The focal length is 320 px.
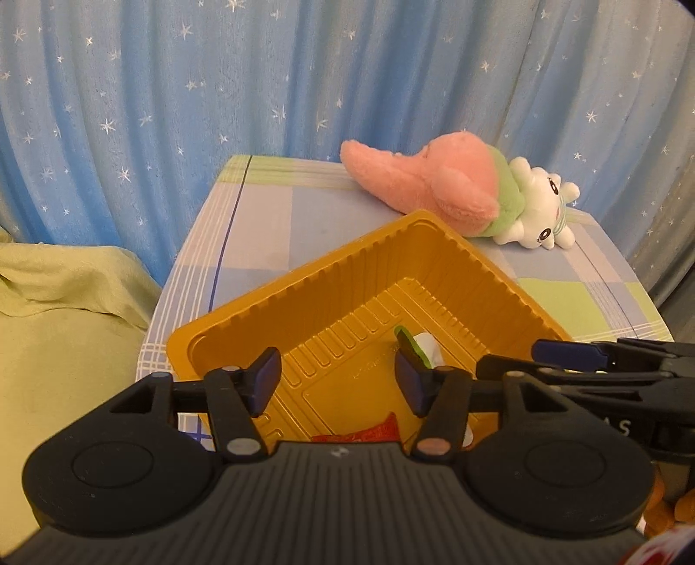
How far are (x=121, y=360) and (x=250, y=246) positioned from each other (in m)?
0.471

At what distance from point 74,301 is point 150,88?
529 mm

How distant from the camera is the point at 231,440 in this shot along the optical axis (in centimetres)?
6.2

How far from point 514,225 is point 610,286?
0.243 metres

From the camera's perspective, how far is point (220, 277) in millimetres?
319

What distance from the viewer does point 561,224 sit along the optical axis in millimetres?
439

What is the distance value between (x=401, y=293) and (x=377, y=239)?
7.5 cm

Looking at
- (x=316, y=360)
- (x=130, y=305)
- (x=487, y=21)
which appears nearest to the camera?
(x=316, y=360)

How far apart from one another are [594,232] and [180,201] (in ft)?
2.948

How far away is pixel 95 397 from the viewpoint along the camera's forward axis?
0.489 meters

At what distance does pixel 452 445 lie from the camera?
59 millimetres

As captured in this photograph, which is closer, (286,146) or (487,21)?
(487,21)

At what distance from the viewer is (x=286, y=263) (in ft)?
1.144

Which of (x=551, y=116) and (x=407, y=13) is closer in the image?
(x=407, y=13)

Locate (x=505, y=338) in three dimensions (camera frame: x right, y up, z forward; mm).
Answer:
(162, -62, 283)

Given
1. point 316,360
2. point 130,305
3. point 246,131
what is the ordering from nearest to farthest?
point 316,360, point 246,131, point 130,305

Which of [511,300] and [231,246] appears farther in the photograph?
[231,246]

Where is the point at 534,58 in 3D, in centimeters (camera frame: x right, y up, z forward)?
(34.8, 38.7, 40.4)

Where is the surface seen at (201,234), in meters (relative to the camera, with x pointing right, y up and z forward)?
(-0.165, 0.049, 0.360)

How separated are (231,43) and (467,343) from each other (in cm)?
54.2

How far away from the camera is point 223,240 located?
1.172 feet

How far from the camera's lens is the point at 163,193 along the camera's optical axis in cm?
60.2

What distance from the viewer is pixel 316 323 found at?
27.7 centimetres
